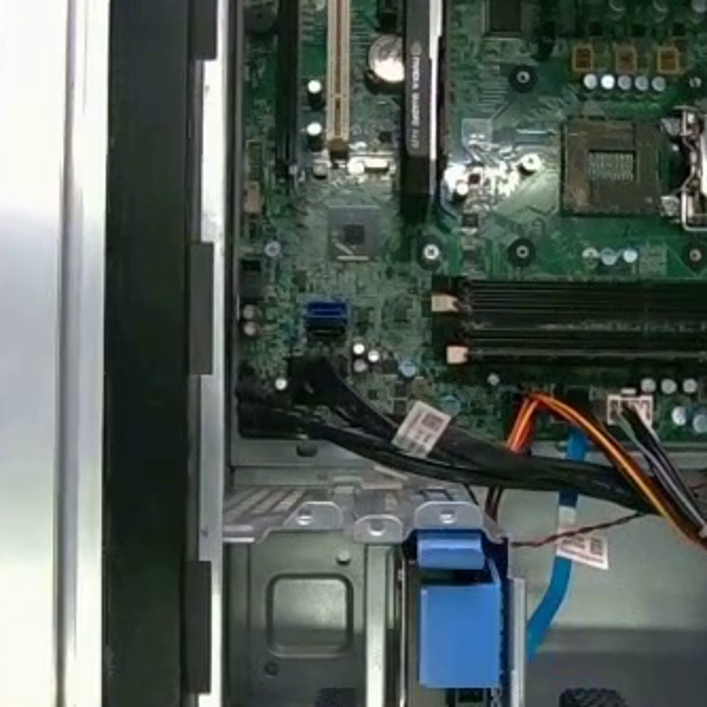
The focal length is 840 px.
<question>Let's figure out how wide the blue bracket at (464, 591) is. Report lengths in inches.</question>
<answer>0.8 inches.</answer>
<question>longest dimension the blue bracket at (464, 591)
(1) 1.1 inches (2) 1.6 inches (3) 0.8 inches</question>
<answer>2</answer>
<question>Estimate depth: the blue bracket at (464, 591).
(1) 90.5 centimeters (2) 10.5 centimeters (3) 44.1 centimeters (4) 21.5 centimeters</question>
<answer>4</answer>
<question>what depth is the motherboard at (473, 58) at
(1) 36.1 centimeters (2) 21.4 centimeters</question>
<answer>1</answer>
